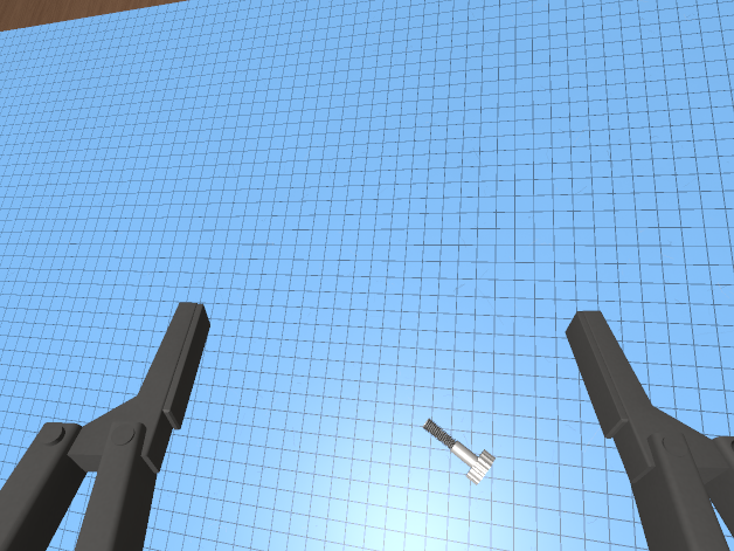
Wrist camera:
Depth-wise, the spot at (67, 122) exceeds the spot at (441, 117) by 0.076 m.
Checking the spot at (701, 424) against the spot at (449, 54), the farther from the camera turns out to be the spot at (449, 54).
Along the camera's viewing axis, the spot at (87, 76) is 0.357 m out.
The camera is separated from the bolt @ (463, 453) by 0.204 m.
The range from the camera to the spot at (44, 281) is 0.303 m.
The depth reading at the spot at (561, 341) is 0.218 m.
